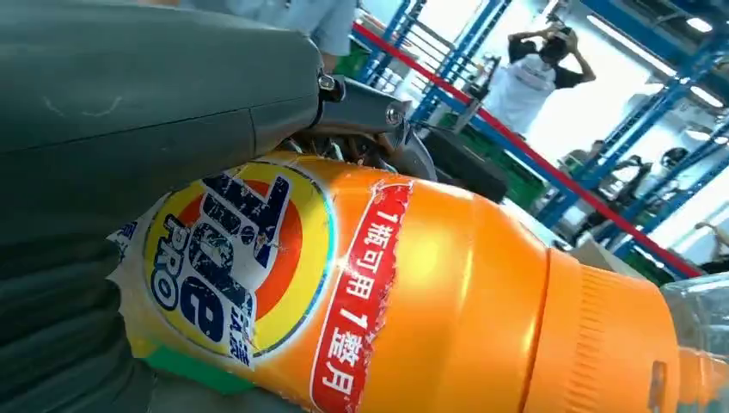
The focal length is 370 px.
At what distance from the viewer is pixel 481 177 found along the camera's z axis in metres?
0.869

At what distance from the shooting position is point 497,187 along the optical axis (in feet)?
2.885

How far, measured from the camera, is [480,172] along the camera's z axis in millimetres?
873
